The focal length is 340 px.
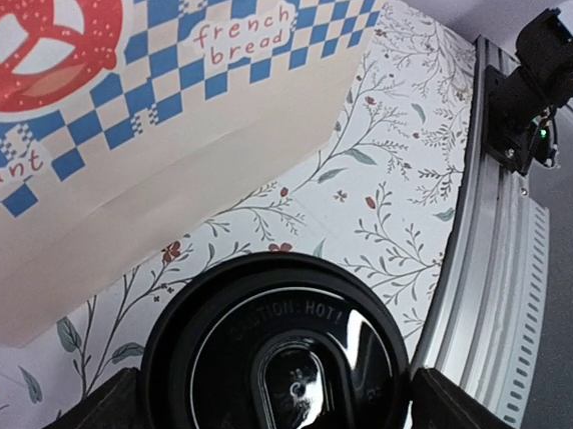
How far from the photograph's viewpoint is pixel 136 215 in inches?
6.47

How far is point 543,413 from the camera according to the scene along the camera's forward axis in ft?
0.716

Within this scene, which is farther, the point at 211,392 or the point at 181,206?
the point at 181,206

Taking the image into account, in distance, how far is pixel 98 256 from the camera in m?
0.164

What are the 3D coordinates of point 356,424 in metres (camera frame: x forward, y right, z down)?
(0.085, 0.021, 0.061)

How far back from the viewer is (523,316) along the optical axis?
25.6cm

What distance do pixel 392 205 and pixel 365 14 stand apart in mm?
155

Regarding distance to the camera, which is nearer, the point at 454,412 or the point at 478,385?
the point at 454,412

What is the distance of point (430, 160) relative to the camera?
306mm

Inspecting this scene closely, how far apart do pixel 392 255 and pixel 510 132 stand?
0.827 feet

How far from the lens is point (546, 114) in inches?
14.76

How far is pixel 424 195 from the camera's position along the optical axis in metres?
0.284

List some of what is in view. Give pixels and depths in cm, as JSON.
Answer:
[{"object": "round black lid", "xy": [280, 358], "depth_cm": 8.9}]

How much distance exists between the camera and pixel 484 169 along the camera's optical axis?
32.2cm

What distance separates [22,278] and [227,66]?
13.5 centimetres

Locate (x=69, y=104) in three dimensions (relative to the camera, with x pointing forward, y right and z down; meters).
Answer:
(0.091, -0.069, -0.036)

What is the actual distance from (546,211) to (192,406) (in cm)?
41.7

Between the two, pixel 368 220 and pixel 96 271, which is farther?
pixel 368 220
